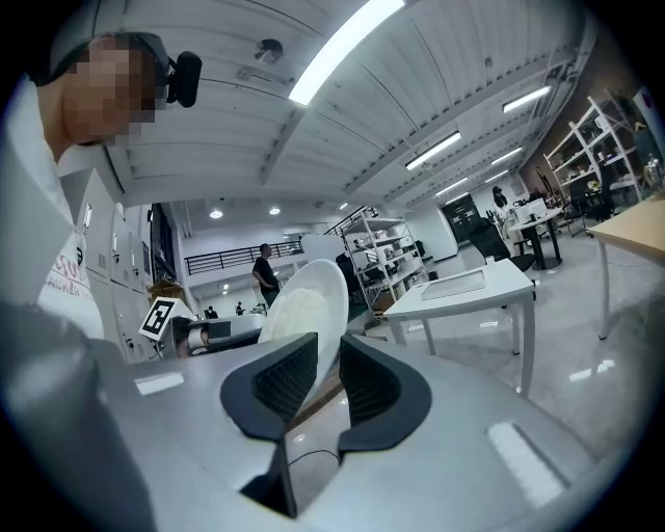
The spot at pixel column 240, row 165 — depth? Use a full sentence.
The z-distance from the camera to the spot at pixel column 240, row 165 is 1.55 m.

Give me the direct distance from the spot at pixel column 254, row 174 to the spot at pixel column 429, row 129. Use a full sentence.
The actual distance between the spot at pixel column 254, row 174 and the spot at pixel column 429, row 129 is close to 2.54 m.

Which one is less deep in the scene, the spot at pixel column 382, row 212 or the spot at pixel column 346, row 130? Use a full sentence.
Checking the spot at pixel column 382, row 212 against the spot at pixel column 346, row 130, the one with less depth is the spot at pixel column 346, row 130.

